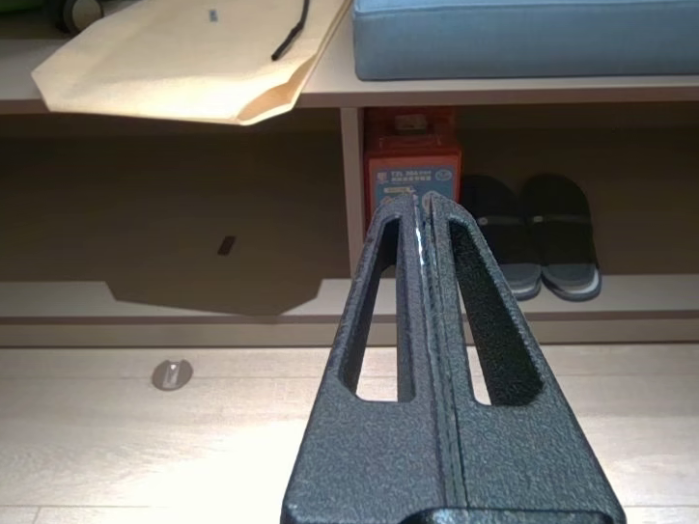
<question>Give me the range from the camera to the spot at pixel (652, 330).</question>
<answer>~35.8 inches</answer>
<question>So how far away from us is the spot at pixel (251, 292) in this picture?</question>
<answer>~37.4 inches</answer>
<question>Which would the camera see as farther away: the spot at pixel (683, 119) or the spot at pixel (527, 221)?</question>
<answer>the spot at pixel (683, 119)</answer>
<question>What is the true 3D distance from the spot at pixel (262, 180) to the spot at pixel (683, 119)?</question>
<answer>~32.6 inches</answer>
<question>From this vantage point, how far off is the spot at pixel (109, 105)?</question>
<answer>~25.4 inches</answer>
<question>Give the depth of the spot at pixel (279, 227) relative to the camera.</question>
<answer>~41.3 inches</answer>
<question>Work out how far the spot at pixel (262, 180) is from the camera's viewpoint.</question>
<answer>~45.0 inches</answer>
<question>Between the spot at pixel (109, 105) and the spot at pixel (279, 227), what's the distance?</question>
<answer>~17.2 inches</answer>
